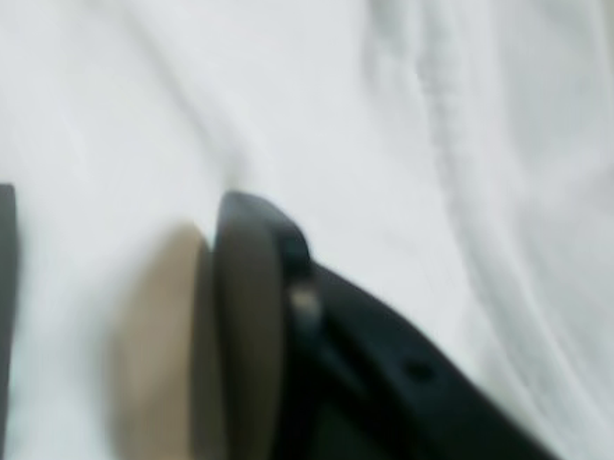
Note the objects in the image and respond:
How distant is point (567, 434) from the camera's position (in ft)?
0.418

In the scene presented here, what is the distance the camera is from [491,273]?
130 mm

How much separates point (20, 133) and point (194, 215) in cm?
2.9

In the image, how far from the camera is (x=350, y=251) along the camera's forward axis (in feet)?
0.407

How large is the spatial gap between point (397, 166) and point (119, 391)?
5.7 centimetres

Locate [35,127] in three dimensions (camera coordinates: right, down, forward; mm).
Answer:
(-40, -16, 110)

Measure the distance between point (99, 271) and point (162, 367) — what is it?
17mm

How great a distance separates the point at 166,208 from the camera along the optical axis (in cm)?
11.3

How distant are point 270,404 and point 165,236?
0.112 ft

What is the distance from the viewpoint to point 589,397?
0.128m

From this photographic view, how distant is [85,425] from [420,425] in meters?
0.049

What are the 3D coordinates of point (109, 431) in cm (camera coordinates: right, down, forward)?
(-2.7, 2.8, 10.2)

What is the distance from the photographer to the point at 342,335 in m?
0.086

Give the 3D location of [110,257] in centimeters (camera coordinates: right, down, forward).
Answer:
(-2.8, 0.4, 10.8)

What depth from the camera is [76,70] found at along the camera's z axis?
11.4 cm

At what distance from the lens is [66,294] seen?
105 mm

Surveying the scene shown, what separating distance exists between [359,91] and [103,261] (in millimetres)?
51

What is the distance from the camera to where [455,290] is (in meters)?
0.129
